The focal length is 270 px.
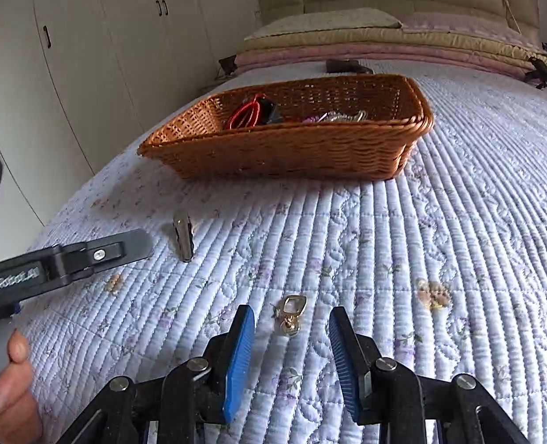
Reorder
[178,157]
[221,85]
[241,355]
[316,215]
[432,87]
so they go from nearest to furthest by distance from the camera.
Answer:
1. [241,355]
2. [316,215]
3. [178,157]
4. [432,87]
5. [221,85]

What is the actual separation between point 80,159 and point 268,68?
92.7 cm

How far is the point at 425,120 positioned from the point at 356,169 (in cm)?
7.4

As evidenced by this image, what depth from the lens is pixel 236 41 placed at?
170.0 cm

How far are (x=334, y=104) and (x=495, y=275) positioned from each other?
27.6 centimetres

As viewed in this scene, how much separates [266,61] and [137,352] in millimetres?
1220

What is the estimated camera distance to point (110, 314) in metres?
0.171

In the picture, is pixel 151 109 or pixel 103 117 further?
pixel 151 109

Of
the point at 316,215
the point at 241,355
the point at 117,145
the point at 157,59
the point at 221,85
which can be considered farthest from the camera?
the point at 157,59

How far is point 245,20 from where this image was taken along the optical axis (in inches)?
61.64

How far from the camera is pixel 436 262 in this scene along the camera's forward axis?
14.6cm

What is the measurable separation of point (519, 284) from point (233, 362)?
17.0cm

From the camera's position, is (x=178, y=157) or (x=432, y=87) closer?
(x=178, y=157)

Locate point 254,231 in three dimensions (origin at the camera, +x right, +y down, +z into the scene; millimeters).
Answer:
(-15, 7, 207)

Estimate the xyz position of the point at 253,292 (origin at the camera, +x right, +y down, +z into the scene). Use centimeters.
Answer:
(-1.3, 4.3, 16.4)

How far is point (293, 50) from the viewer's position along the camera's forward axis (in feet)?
3.308

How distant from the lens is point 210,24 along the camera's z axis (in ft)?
5.374

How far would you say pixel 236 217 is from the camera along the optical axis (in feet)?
0.741

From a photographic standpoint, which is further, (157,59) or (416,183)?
(157,59)

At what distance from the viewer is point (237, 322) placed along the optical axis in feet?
0.344

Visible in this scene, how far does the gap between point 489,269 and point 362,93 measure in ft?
0.856

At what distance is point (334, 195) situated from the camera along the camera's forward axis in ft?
0.717

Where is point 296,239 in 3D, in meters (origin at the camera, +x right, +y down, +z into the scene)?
(0.016, 0.012, 0.191)
